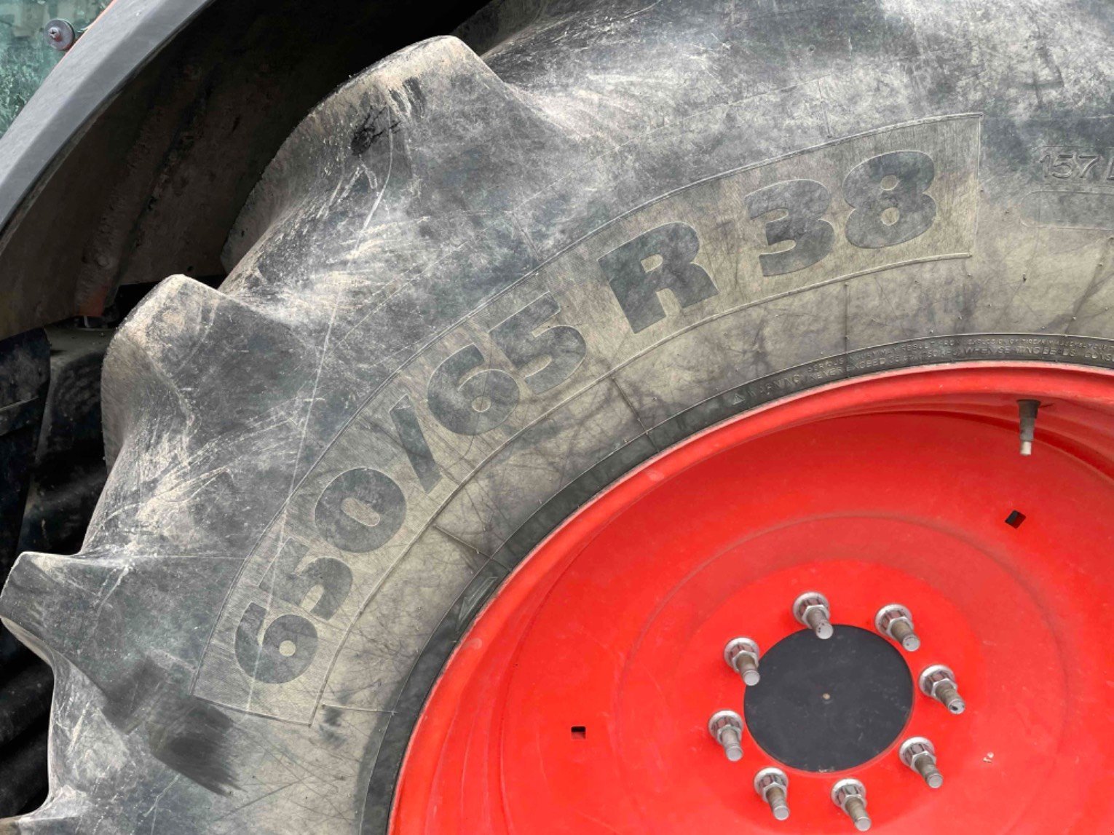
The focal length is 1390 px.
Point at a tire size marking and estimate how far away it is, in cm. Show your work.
Pixel: (566, 365)
Endpoints: (193, 688), (973, 115)
Apparent span = √((973 - 193)² + (688 - 115)²) = 968 px
Physical span ≈ 95.0 cm
Distance = focal length · physical span / apparent span = 1390 · 95.0 / 968 = 136.4 cm
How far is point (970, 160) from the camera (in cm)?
134.9
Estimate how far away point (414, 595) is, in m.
1.417
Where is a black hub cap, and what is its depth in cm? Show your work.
Pixel: (830, 699)
Endpoints: (748, 723), (910, 675)
Apparent span = √((910 - 748)² + (723 - 675)²) = 169 px
Physical span ≈ 20.0 cm
Distance = focal length · physical span / apparent span = 1390 · 20.0 / 169 = 164.5 cm
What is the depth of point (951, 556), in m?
1.616
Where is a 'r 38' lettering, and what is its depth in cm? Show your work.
Pixel: (796, 224)
Endpoints: (611, 287), (933, 180)
Apparent span = √((933 - 611)² + (287 - 180)²) = 339 px
Physical span ≈ 33.0 cm
Distance = focal length · physical span / apparent span = 1390 · 33.0 / 339 = 135.3 cm
